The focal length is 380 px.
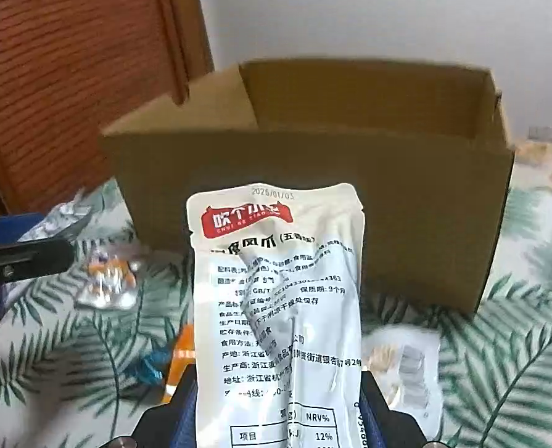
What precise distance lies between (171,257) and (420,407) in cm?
24.8

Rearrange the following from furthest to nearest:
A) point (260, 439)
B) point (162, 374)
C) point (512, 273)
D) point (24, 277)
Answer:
1. point (512, 273)
2. point (162, 374)
3. point (24, 277)
4. point (260, 439)

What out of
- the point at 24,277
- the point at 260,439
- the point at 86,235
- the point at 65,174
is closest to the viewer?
the point at 260,439

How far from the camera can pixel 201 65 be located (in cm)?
205.3

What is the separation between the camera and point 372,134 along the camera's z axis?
0.639ft

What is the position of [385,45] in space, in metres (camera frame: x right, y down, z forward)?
(0.554, -0.935, 1.754)

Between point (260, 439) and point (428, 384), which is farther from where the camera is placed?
point (428, 384)

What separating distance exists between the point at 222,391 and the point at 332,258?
0.191 feet

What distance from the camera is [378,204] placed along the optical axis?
21.9 cm

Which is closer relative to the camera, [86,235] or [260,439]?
[260,439]

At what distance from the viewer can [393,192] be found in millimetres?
210

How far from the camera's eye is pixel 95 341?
26.4 centimetres

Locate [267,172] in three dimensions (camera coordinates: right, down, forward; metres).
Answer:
(-0.005, -0.033, 0.240)

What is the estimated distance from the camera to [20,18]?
2.066 ft

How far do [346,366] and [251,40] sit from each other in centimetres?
221.3

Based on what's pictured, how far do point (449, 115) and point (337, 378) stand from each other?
1.196ft

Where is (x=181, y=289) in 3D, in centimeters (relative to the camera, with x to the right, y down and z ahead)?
(-7.7, 5.3, 30.0)

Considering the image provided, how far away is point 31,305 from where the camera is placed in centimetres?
31.3

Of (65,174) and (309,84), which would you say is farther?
(65,174)

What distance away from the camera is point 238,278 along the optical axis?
0.13 m

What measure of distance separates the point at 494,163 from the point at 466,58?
1.85 m

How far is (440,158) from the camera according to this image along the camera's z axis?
0.18 metres

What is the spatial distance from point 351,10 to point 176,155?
72.76 inches
